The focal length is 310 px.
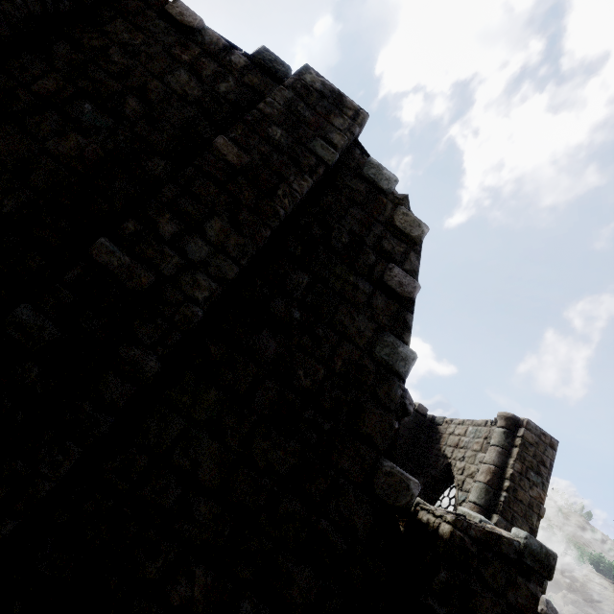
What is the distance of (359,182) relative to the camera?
4918 mm

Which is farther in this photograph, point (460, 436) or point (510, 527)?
point (460, 436)

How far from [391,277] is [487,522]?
3.78 meters

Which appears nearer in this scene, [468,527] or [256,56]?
[468,527]

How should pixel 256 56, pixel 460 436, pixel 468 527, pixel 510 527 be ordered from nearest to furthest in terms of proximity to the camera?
pixel 468 527
pixel 256 56
pixel 510 527
pixel 460 436

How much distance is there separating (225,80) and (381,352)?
4813 millimetres

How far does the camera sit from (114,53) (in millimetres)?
4477

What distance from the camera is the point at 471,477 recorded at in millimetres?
10320

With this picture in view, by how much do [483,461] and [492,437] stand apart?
2.70 ft

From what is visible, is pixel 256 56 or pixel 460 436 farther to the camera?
pixel 460 436

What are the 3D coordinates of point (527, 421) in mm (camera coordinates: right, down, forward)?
(6864, 3574, 9570)

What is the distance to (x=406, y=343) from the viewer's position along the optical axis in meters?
4.36

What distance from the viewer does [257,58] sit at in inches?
198

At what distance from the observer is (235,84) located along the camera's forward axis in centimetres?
484

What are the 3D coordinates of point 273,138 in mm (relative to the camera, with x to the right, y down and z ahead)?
(-459, -2333, 4254)

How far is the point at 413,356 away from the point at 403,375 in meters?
0.32

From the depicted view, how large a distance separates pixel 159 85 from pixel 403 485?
6434mm

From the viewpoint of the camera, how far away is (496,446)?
9664 millimetres

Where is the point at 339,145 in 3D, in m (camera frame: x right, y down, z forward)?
(0.47, -2.37, 4.50)

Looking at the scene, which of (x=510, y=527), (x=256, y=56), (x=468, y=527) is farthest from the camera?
(x=510, y=527)

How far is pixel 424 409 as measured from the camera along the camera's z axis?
1415cm

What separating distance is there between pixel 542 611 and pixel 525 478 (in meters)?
3.05

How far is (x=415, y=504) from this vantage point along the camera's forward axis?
13.5 feet
